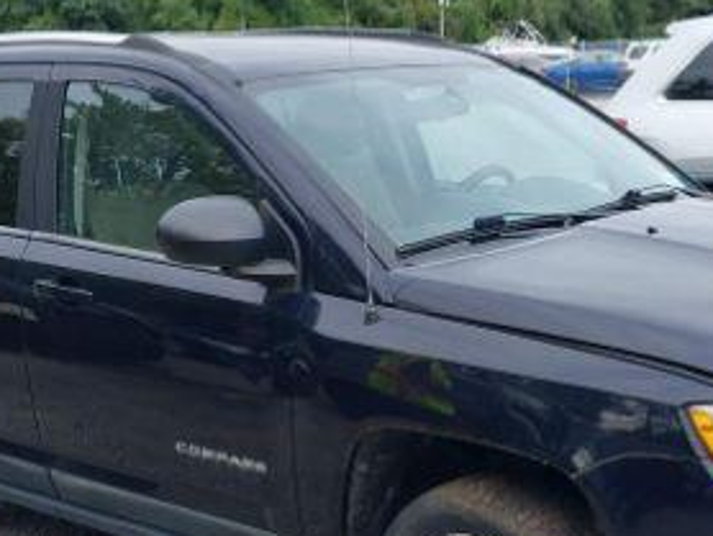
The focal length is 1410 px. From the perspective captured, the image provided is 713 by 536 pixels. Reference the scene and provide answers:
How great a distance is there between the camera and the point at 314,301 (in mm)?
3634

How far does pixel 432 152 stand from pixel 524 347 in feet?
3.55

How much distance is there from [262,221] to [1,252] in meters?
1.20

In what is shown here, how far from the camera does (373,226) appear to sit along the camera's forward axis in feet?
12.1

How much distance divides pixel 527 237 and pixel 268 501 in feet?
3.29

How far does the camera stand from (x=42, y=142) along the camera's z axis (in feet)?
14.9

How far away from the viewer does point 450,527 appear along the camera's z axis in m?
3.31

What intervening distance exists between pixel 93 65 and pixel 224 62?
0.49 m

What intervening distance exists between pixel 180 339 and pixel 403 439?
763mm

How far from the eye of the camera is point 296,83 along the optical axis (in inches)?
163

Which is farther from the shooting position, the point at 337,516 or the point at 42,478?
the point at 42,478

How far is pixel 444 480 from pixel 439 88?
1.44 metres

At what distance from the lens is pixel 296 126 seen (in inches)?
155

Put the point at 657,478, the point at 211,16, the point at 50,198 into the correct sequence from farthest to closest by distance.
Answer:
the point at 211,16, the point at 50,198, the point at 657,478

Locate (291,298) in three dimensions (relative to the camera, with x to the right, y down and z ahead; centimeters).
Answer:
(-17, 8, 367)

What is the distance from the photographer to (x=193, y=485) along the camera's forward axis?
400 cm

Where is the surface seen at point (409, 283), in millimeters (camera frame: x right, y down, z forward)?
(131, 39, 3499)

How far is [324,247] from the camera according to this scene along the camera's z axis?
3640 mm

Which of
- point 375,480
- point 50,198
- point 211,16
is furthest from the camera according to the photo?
point 211,16

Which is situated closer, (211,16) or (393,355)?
(393,355)

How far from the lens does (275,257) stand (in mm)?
3702

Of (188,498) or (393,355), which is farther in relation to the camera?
(188,498)

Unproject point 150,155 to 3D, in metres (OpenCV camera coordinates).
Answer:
(-0.60, -0.32, 4.22)
